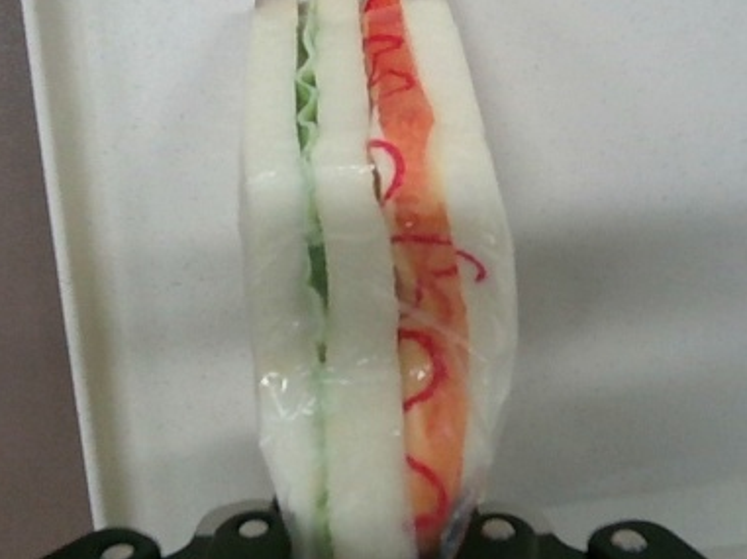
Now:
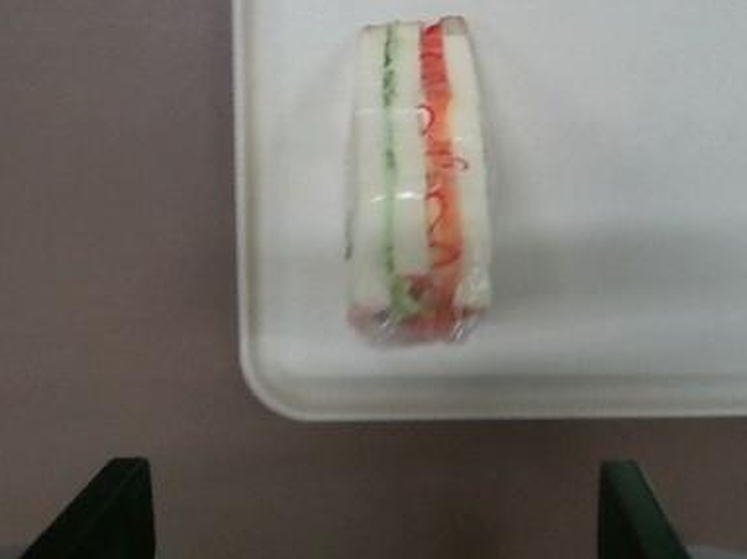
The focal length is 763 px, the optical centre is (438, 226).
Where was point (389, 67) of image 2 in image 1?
[305, 70]
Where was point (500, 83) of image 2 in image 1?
[510, 81]
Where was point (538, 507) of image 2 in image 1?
out of view
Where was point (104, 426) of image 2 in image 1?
out of view
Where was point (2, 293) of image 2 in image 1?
out of view
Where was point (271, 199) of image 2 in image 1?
[133, 315]
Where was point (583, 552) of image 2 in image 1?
out of view
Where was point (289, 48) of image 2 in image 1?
[136, 52]
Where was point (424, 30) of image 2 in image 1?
out of view
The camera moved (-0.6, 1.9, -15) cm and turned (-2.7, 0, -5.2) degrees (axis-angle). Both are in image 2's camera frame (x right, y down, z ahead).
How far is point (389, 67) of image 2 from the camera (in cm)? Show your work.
Match in image 1: (305, 70)
Lens distortion: small
Without the rotation = (305, 70) rotated by (2.7, 0, 5.2) degrees = (320, 21)
Disparity in x = 320 - 389 = -69 px
Pixels from centre = 320 - 438 = -118 px
Depth = (focal length * move right - pixels from centre * move ahead) / disparity = (763 * (-0.6) - (-118) * (-15)) / (-69) = (-457.8 - 1770) / (-69) = -2227.8 / (-69) = 32.3 cm
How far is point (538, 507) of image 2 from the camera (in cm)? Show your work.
Match in image 1: out of view, so can't triangulate
Depth ~ 39.4 cm
